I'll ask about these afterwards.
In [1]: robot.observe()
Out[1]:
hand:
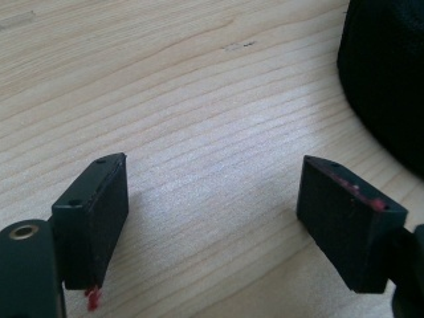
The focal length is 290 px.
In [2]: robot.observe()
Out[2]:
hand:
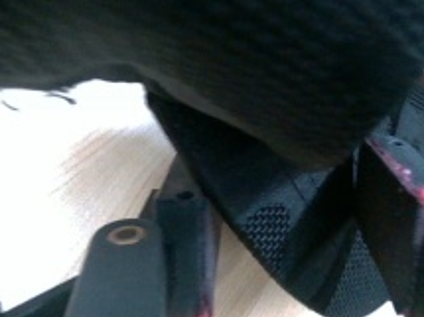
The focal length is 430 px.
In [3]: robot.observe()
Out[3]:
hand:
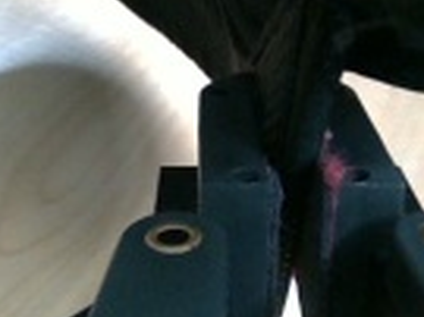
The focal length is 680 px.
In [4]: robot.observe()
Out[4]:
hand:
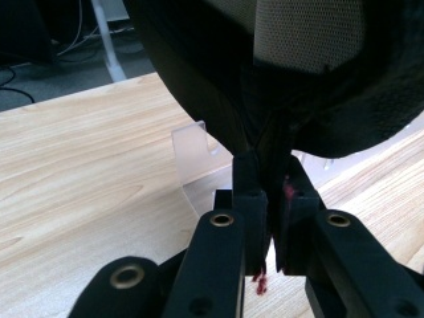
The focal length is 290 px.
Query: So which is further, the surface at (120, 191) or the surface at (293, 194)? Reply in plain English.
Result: Out of the surface at (120, 191) and the surface at (293, 194), the one further from the camera is the surface at (120, 191).
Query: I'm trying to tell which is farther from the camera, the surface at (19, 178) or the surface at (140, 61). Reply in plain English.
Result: Between the surface at (140, 61) and the surface at (19, 178), the one that lies farther from the camera is the surface at (140, 61).
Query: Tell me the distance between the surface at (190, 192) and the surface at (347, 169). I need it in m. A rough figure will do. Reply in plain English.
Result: Measured in 3D, the distance from the surface at (190, 192) to the surface at (347, 169) is 0.16 meters.
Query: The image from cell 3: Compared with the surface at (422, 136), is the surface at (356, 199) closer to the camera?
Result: yes
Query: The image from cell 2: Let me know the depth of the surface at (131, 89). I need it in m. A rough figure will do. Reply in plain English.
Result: Measured from the camera, the surface at (131, 89) is 0.22 meters away.
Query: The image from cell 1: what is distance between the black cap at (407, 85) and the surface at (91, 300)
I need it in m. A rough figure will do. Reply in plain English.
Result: A straight line from the black cap at (407, 85) to the surface at (91, 300) would be 0.14 meters long.
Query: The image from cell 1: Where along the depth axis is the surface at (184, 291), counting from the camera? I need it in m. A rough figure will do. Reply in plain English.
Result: Measured from the camera, the surface at (184, 291) is 0.09 meters away.
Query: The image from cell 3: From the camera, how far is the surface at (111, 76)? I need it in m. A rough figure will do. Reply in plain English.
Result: By my estimate, the surface at (111, 76) is 0.25 meters from the camera.
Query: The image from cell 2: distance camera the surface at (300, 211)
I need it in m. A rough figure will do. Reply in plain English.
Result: The camera sees the surface at (300, 211) at a depth of 0.12 meters.
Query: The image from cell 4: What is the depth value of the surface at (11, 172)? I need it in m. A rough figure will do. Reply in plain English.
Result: The camera is separated from the surface at (11, 172) by 0.28 meters.
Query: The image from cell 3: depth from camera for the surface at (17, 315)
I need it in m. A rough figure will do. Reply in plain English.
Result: From where the picture was taken, the surface at (17, 315) is about 0.19 meters away.
